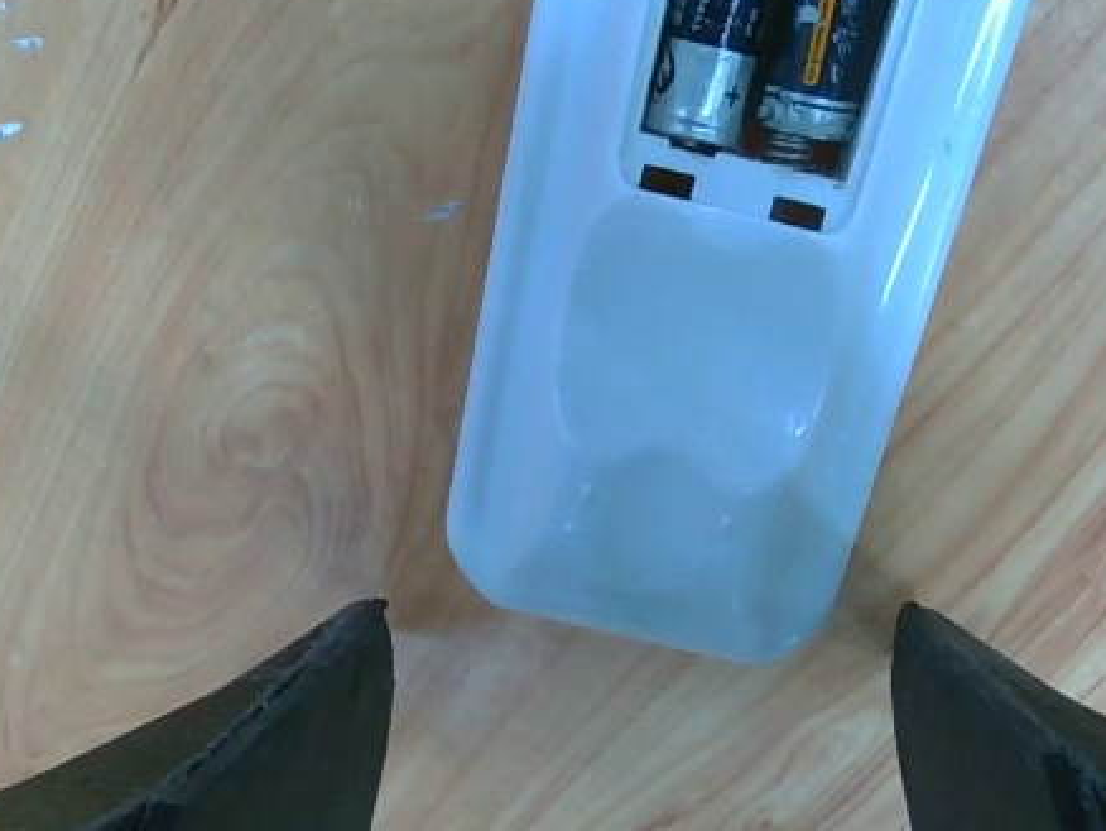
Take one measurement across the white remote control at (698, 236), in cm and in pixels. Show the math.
Real size ≈ 4.9 cm
Opposite edges: (501, 203), (939, 278)
Size in the image = √((939 − 501)² + (278 − 203)²) = 444 px
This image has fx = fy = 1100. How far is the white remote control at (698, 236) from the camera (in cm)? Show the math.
Depth = focal length × real size ÷ size in the image = 1100 × 4.9 ÷ 444 = 12.1 cm
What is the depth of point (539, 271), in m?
0.120
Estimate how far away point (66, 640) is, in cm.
16.0
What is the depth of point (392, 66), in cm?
12.7
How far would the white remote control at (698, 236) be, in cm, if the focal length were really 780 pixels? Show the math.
Depth = focal length × real size ÷ size in the image = 780 × 4.9 ÷ 444 = 8.6 cm
